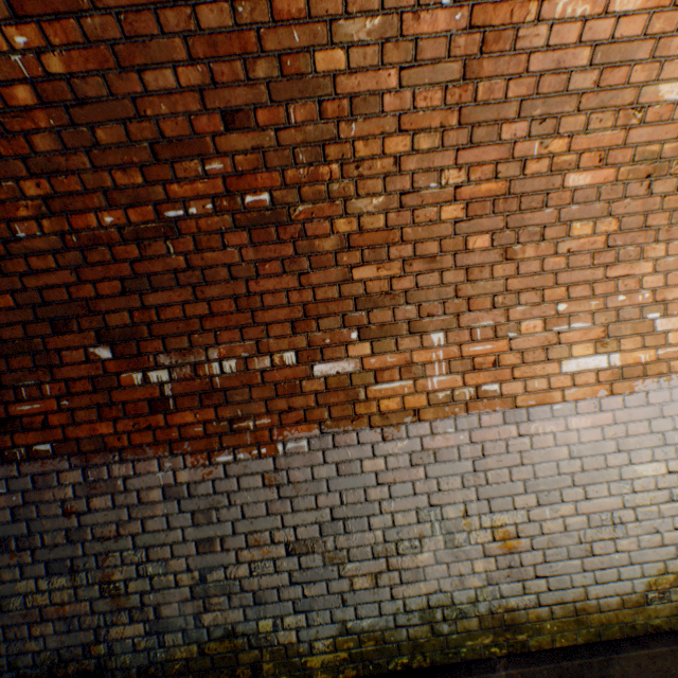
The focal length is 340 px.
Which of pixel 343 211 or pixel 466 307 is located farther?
pixel 466 307

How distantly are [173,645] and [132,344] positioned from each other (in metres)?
1.91

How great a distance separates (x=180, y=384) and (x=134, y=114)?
1.43 meters

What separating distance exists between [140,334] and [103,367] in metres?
0.31

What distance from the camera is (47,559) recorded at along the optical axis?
212cm

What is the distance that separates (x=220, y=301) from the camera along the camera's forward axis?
6.66 ft

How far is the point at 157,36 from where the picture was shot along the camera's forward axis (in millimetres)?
1440

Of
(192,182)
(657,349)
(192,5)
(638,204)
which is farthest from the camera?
(657,349)

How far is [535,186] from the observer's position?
1931 millimetres

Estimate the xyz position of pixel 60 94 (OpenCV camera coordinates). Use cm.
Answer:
(-126, -111, 154)

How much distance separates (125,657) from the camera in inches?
84.1

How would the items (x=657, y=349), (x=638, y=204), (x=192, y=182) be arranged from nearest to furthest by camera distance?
1. (x=192, y=182)
2. (x=638, y=204)
3. (x=657, y=349)

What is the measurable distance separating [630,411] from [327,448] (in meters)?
1.96

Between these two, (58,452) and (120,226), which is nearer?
(120,226)

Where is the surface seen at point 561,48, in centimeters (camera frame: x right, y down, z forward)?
(106, -138, 161)

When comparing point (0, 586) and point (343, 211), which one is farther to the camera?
point (0, 586)

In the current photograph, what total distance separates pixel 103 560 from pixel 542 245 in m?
3.34

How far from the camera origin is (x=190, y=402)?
2102mm

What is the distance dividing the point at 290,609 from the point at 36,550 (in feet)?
5.35

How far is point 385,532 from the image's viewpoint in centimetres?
216

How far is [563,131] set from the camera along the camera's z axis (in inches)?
71.3

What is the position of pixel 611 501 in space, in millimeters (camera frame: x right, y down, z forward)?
(1762, 1050, 2189)

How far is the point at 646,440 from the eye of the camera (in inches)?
86.0
